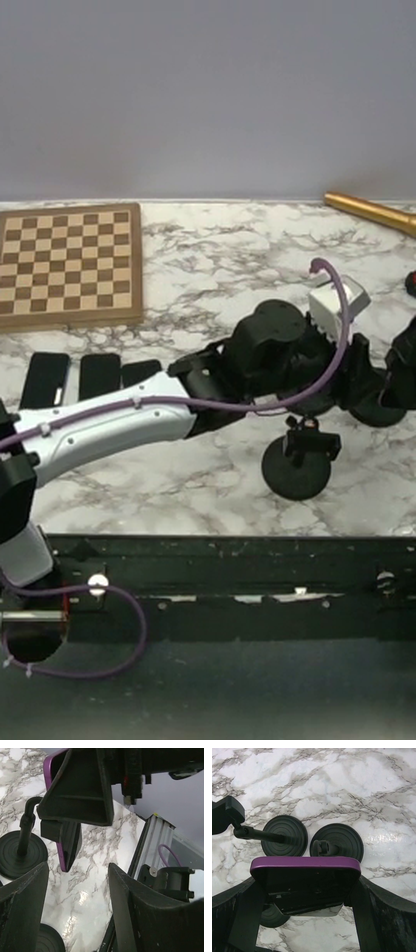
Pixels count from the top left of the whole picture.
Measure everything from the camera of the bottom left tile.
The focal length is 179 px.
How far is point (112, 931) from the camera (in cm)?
38.8
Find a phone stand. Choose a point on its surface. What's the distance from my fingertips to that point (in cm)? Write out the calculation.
Where the fingertips would meet: at (77, 867), depth ≈ 14.9 cm
Phone stand: at (21, 853), depth ≈ 35.6 cm
Ahead = object depth - fingertip depth = 35.6 - 14.9 = 20.7 cm
Right of the fingertips ≈ -12.3 cm
Down from the fingertips ≈ -0.3 cm
Total distance = √(ahead² + right² + down²) = √(20.7² + (-12.3)² + (-0.3)²) = 24.1 cm
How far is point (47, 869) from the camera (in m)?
0.145
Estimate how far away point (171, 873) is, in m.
0.340
